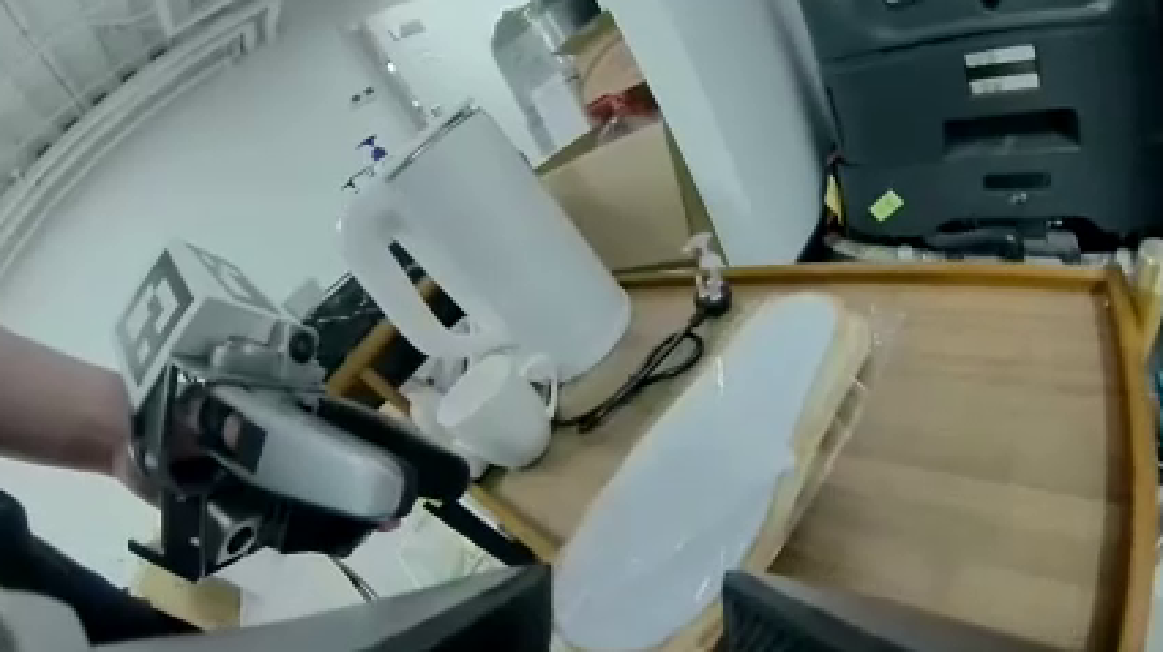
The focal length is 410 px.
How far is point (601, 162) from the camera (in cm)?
79.0
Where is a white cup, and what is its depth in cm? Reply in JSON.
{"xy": [490, 416], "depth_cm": 31.4}
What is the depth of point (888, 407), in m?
0.22
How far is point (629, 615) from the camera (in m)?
0.17
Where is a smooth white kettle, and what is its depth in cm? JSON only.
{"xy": [460, 197], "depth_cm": 29.9}
